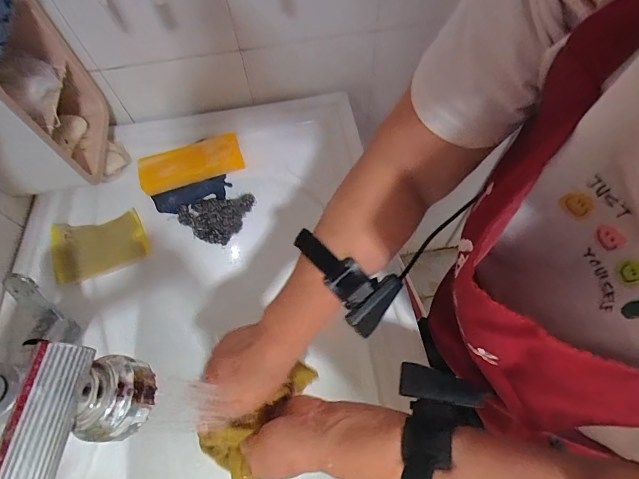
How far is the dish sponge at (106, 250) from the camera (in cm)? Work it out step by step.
Edges: (51, 258), (149, 239)
Actual size ≈ 13.4 cm
Size in pixels = √((149 − 51)² + (258 − 239)²) = 100 px
Focal length ≈ 360 px
Depth = focal length × actual size / size in pixels = 360 × 13.4 / 100 = 48.2 cm
